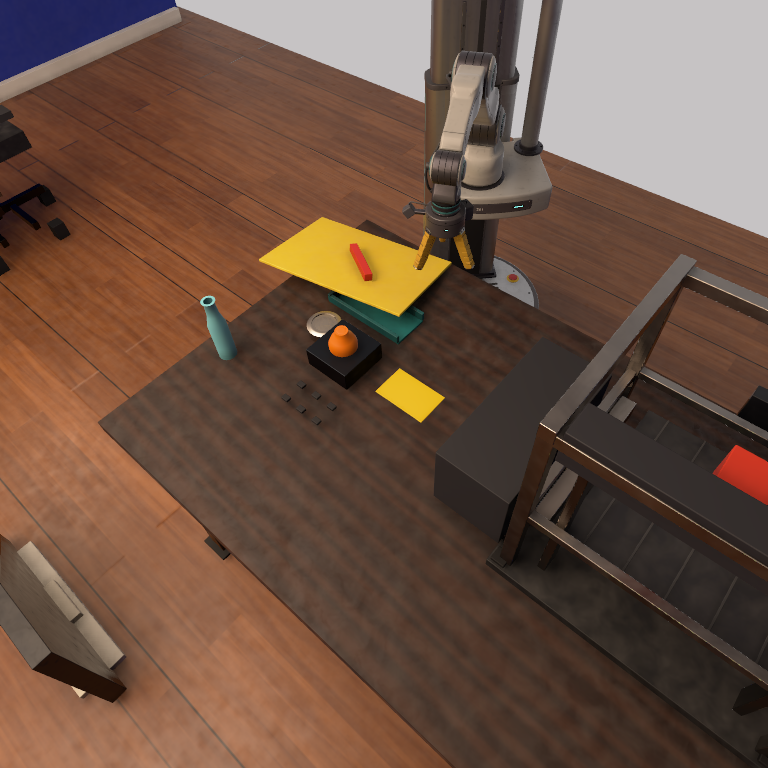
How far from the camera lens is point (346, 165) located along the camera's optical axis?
10.704 feet

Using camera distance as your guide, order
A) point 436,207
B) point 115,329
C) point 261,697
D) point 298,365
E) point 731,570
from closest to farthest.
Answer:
1. point 731,570
2. point 436,207
3. point 298,365
4. point 261,697
5. point 115,329

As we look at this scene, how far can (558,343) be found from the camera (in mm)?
1480

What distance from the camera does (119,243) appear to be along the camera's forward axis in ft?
9.668

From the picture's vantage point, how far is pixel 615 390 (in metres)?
1.095

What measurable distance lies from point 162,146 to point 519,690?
344.8cm

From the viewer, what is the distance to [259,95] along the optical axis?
376.4cm

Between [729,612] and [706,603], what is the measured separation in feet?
0.109

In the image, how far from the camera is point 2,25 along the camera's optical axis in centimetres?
373.4

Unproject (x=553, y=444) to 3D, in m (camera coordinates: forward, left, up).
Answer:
(0.767, -0.219, -0.078)

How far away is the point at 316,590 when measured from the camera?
1140 millimetres

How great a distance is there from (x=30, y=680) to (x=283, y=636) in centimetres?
74.9

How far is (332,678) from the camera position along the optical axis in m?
1.723

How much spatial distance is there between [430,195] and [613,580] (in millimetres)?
1482

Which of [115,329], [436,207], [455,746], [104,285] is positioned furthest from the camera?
[104,285]

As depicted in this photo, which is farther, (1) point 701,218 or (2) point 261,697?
(1) point 701,218

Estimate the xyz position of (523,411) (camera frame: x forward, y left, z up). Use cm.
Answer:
(112.5, -26.4, -5.2)

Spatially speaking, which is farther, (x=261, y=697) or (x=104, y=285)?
(x=104, y=285)

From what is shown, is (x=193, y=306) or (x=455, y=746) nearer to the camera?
(x=455, y=746)

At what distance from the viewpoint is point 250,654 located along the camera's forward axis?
5.815 ft

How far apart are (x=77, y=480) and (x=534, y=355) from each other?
1.751 metres

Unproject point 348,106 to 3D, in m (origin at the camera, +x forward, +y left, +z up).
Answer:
(3.636, 0.217, 1.696)

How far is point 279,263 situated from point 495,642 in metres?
1.069
